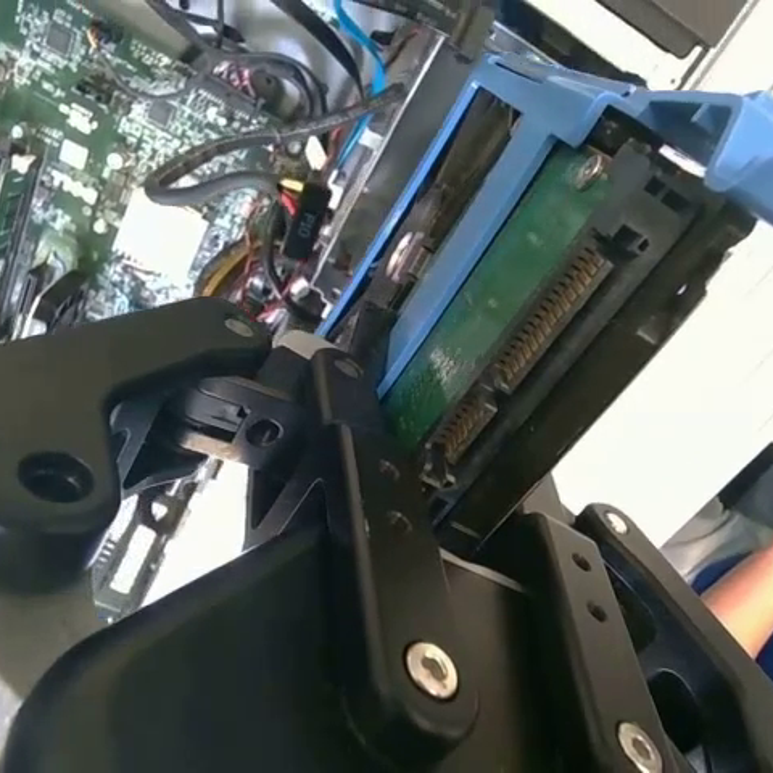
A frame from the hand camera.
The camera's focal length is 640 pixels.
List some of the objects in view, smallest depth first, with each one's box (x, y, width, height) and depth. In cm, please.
- black cable bundle: [143, 84, 263, 122]; 20.7 cm
- blue cable: [333, 0, 53, 167]; 24.3 cm
- black cable bundle: [147, 0, 180, 116]; 32.9 cm

